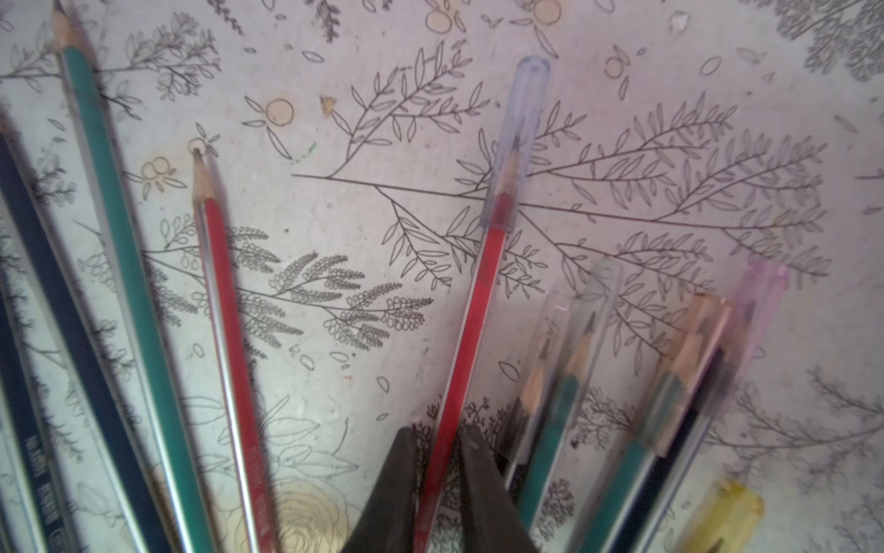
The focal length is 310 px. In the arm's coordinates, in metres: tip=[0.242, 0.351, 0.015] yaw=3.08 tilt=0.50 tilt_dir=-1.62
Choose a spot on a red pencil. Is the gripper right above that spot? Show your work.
Red pencil: at (477, 296)
Where the gripper would land: (438, 445)
Gap right in the image ~ 0.011 m
Gap up in the image ~ 0.044 m
Image right, in the arm's axes = (cos(yaw), sin(yaw)) = (cos(3.08), sin(3.08)) = (-0.998, 0.062)
Image up, in the arm's axes = (-sin(yaw), cos(yaw)) = (-0.062, -0.998)
Move = gap right * image right + gap up * image up = 0.011 * (-0.998, 0.062) + 0.044 * (-0.062, -0.998) = (-0.014, -0.043) m
Goal = tip + move = (0.242, 0.351) + (-0.014, -0.043) = (0.228, 0.308) m
Length of the move = sqrt((-0.014)**2 + (-0.043)**2) = 0.045 m
Lined up (within 0.02 m)? 0.045 >= 0.02, so no
